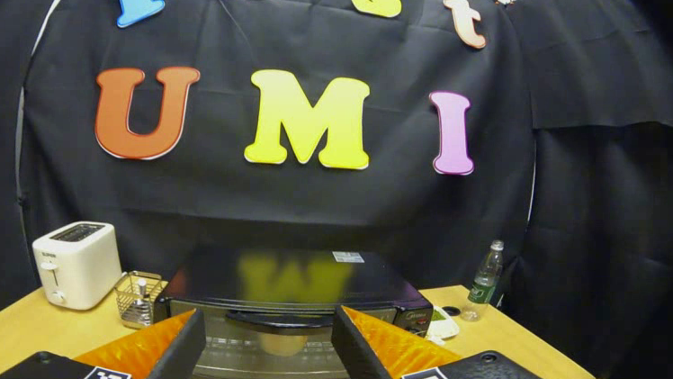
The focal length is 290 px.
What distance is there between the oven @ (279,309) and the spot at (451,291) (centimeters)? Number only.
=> 61.2
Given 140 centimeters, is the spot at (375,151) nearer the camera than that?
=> Yes
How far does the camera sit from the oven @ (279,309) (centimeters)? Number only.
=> 25.5
